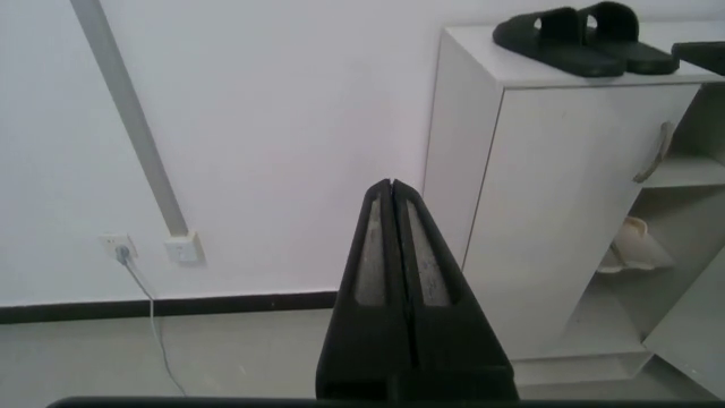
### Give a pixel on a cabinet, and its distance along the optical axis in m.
(544, 204), 0.50 meters

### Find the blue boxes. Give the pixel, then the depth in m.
not found

